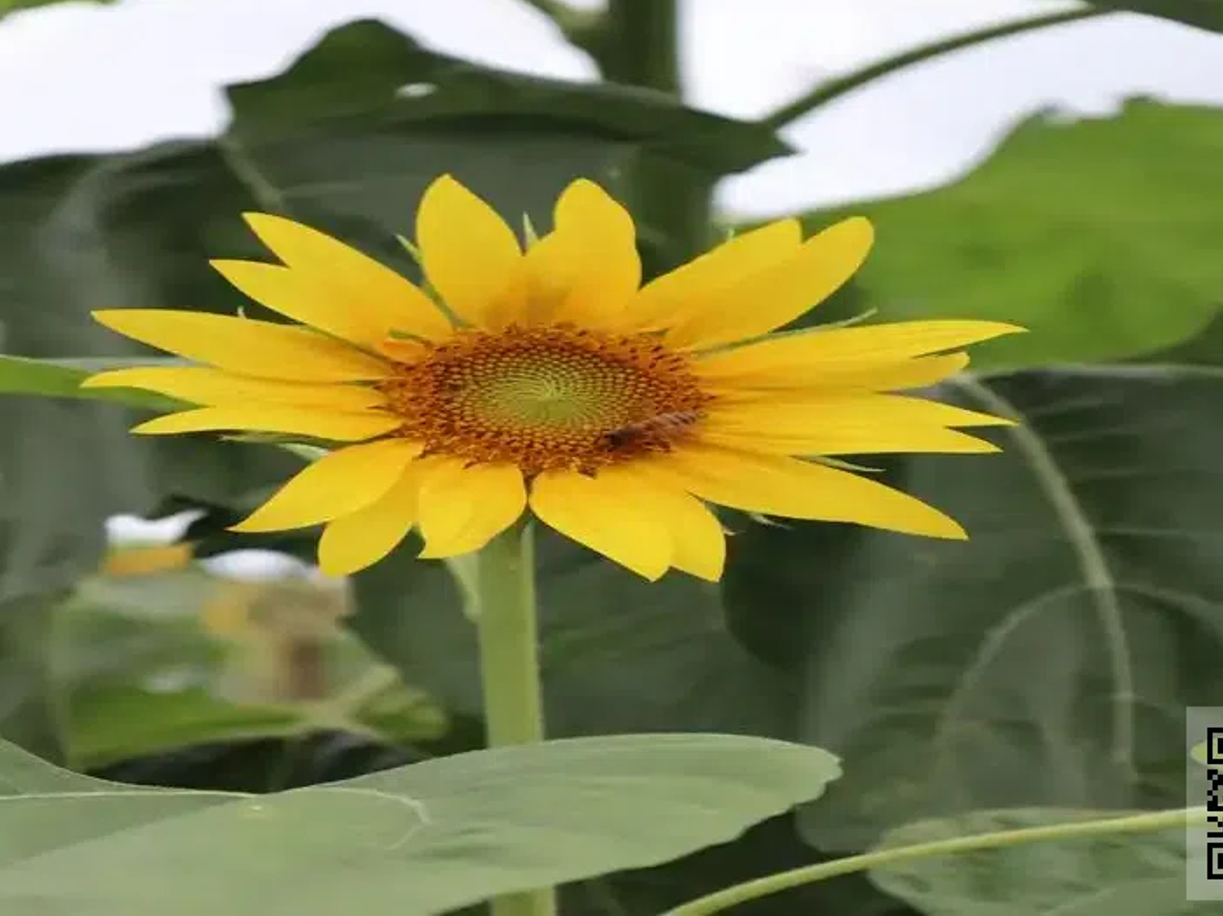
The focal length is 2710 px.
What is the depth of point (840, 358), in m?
0.469
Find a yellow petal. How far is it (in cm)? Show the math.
Location: (796, 491)
Edges: (635, 463), (963, 529)
Size in pixels = sqrt((963 - 635)**2 + (529 - 463)**2) = 335 px
True size ~ 5.6 cm
Distance = focal length * true size / size in pixels = 2710 * 5.6 / 335 = 45.3 cm
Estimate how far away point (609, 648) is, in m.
0.654
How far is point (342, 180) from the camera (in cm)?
70.7
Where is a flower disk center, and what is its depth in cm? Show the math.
Location: (545, 398)
Edges: (388, 398), (705, 398)
Size in pixels = 705 - 388 = 317 px
True size ~ 5.7 cm
Distance = focal length * true size / size in pixels = 2710 * 5.7 / 317 = 48.7 cm
